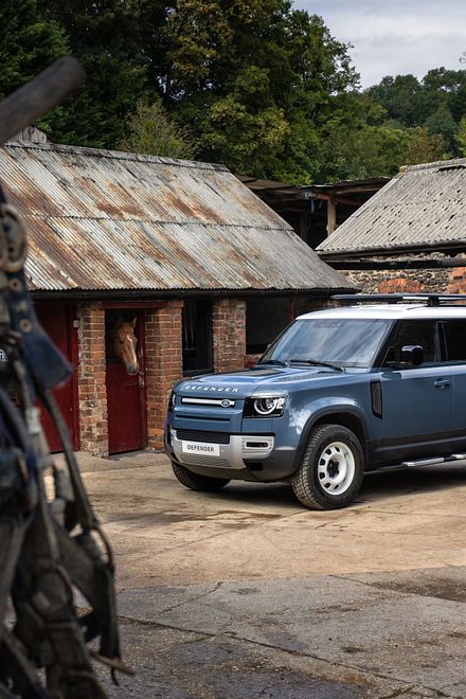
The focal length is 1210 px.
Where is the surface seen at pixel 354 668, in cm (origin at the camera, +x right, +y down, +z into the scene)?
(66, 173, 650)

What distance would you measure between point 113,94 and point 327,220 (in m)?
17.2

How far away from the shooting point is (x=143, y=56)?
44.7m

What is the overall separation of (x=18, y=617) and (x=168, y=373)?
52.9 feet

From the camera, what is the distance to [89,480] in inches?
592

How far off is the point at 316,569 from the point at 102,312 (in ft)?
28.2

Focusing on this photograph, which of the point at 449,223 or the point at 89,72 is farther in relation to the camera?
the point at 89,72

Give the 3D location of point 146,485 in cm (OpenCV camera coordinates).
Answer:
(-103, 162, 1439)

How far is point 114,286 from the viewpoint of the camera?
672 inches

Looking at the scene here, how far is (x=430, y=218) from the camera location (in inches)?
972

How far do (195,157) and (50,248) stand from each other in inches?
1027

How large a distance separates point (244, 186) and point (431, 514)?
12.9 meters

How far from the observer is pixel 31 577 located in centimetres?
230

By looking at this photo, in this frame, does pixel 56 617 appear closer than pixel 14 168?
Yes

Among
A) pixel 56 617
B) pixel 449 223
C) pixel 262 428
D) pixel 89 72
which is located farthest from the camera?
pixel 89 72

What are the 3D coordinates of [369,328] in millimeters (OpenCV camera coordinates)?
(1534, -231, 13719)

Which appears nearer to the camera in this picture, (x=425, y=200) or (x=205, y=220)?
(x=205, y=220)

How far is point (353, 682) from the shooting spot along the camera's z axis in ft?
20.5

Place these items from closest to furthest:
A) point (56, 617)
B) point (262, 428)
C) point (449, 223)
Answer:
point (56, 617) < point (262, 428) < point (449, 223)

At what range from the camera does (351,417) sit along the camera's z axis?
42.2 ft

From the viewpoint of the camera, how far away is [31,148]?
19746mm

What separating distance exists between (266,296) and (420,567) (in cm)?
1161

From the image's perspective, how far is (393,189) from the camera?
26.8m
